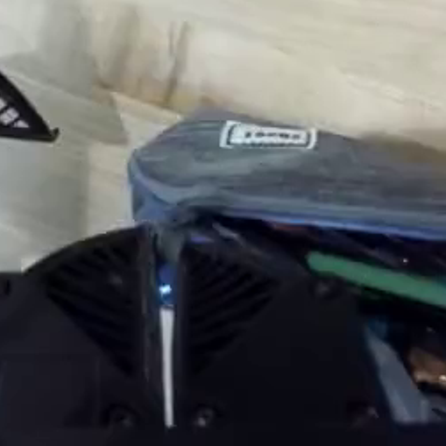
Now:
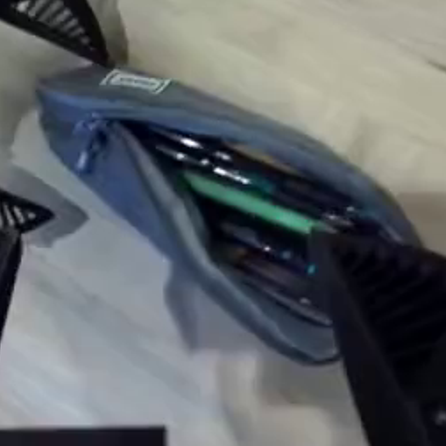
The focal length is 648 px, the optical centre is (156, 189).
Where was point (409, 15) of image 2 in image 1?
out of view
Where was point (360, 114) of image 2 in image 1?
out of view
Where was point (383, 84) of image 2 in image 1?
out of view
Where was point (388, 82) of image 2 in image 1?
out of view
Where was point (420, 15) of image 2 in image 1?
out of view
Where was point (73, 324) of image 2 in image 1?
out of view
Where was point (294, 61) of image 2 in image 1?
out of view
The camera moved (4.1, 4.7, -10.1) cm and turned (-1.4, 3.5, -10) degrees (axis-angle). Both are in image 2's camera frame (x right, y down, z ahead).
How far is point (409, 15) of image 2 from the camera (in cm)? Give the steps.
Match in image 1: out of view, so can't triangulate
Depth ~ 37.6 cm
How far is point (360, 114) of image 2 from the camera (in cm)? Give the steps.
Match in image 1: out of view, so can't triangulate
Depth ~ 38.2 cm
